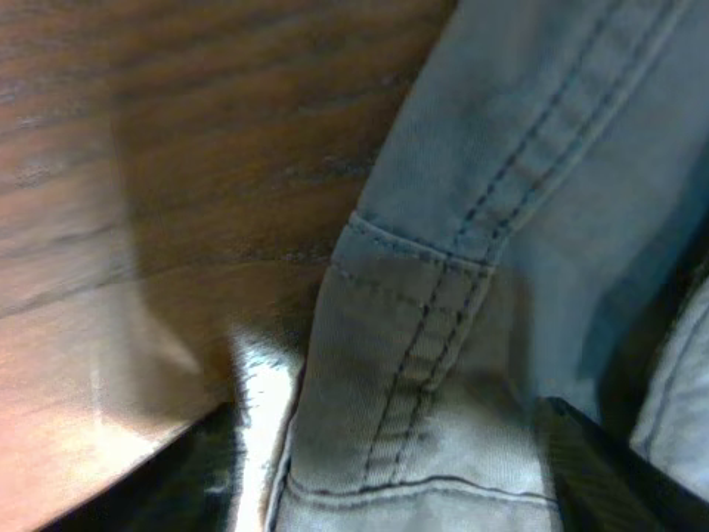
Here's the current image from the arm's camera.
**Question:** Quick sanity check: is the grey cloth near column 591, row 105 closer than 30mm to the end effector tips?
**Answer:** No.

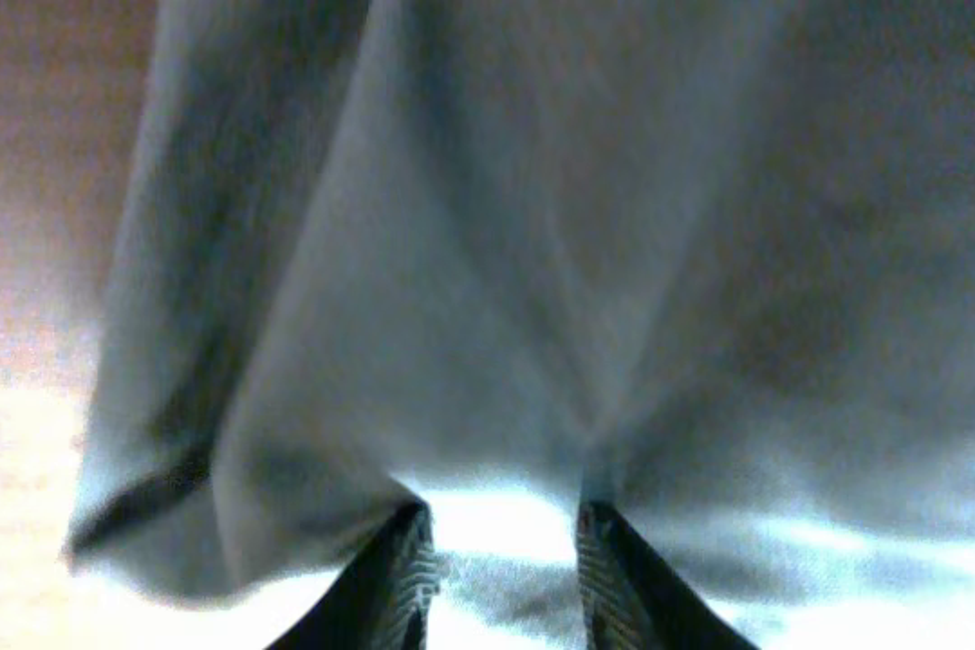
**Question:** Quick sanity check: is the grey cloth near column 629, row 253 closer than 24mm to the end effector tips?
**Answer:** No.

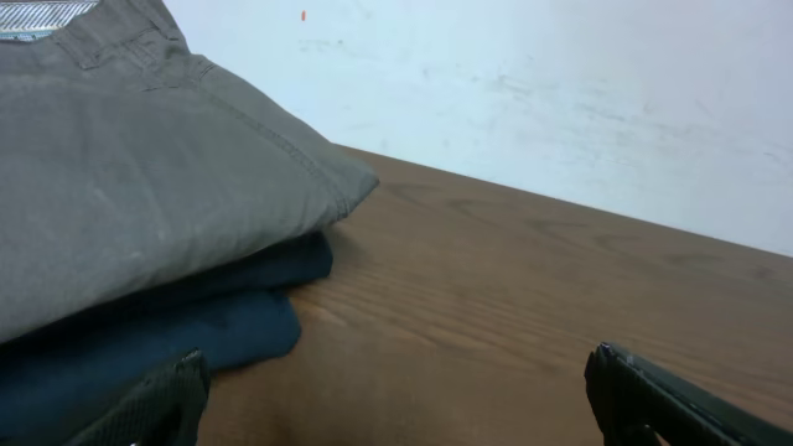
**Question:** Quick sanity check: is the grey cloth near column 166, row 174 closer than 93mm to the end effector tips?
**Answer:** No.

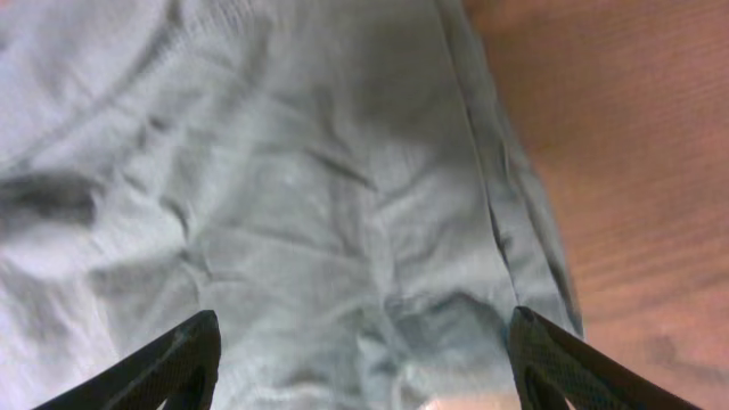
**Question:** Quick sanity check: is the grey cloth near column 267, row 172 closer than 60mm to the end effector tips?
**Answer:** No.

